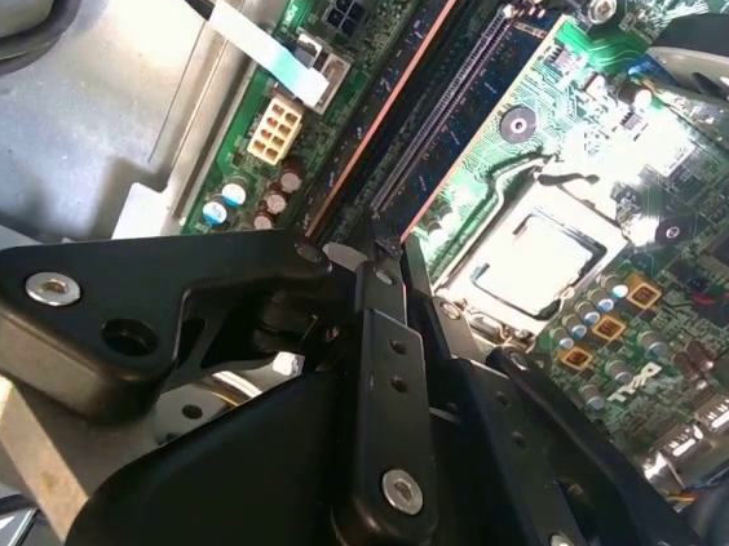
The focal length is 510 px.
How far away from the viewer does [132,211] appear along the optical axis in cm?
18.6

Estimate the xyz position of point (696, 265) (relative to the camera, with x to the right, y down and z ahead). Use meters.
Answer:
(0.129, -0.003, 0.197)

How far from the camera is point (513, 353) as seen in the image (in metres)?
0.121

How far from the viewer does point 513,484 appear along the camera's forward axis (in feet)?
0.237

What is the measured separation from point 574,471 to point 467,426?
0.084ft

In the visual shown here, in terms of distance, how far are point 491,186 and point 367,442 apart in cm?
12.9

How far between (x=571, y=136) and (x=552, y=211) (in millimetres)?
26

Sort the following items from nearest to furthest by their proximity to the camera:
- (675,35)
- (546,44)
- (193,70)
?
(675,35)
(546,44)
(193,70)

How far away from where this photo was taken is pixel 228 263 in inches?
3.71

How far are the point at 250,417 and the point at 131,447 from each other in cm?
1.6

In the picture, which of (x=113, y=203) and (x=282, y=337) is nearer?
(x=282, y=337)

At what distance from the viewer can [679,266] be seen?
19.7cm

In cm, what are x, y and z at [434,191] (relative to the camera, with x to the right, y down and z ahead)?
(2.3, -2.6, 16.4)

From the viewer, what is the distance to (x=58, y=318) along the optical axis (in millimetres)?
66

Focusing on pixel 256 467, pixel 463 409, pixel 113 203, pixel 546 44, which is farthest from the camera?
pixel 113 203

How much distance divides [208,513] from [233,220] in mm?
135

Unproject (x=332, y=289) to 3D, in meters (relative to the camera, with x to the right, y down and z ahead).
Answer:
(-0.007, 0.004, 0.115)

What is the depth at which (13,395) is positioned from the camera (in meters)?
0.066

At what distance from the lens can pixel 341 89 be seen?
0.516 ft

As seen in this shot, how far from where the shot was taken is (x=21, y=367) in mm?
65

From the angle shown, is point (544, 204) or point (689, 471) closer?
point (544, 204)

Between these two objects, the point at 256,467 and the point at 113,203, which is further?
the point at 113,203

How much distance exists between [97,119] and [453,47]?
0.125m
